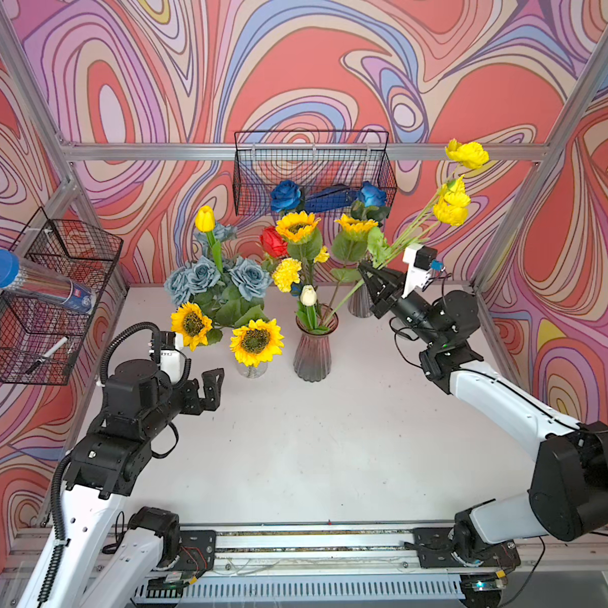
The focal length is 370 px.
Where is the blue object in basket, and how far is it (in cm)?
(338, 196), 91.7 cm
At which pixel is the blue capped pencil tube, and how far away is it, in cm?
(8, 270), 62.4 cm
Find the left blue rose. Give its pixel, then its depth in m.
(285, 195), 0.755 m
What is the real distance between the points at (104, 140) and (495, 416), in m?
1.006
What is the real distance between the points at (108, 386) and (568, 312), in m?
0.979
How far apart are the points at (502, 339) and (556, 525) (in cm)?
79.4
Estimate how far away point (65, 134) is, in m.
0.884
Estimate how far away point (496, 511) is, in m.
0.592
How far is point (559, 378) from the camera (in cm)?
90.1
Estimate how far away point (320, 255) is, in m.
0.781
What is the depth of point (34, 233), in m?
0.798
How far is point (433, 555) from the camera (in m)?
0.736
